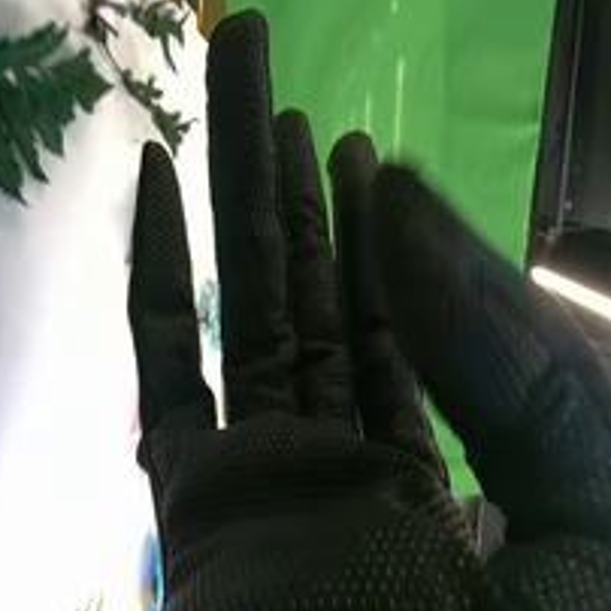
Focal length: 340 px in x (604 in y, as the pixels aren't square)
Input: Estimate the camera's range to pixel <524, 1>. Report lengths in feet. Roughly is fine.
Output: Looks like 4 feet.
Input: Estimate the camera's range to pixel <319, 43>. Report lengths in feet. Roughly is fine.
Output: Looks like 4 feet.
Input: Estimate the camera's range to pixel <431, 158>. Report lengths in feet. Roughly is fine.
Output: Looks like 4 feet.
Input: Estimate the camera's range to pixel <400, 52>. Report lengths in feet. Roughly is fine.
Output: Looks like 4 feet.
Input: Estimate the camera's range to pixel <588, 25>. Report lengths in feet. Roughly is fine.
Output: Looks like 7 feet.
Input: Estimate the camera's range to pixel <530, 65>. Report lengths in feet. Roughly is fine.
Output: Looks like 4 feet.
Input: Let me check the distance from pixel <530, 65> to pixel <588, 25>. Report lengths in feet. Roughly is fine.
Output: I'd say 4 feet.
